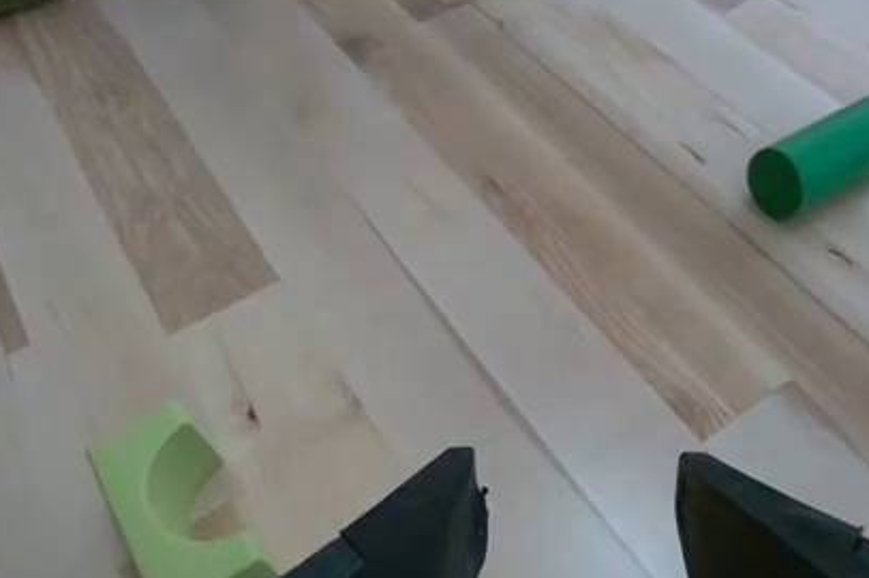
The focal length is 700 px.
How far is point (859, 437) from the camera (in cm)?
23.4
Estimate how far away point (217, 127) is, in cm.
31.7
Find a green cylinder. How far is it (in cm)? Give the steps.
Location: (805, 170)
Edges: (813, 126), (846, 188)
Size in the image = √((846 − 813)² + (188 − 126)²) = 70 px
Physical size ≈ 2.8 cm
Depth = focal length × physical size ÷ size in the image = 700 × 2.8 ÷ 70 = 28.0 cm
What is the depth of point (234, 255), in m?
0.277
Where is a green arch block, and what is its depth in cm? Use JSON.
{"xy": [157, 461], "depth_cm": 20.1}
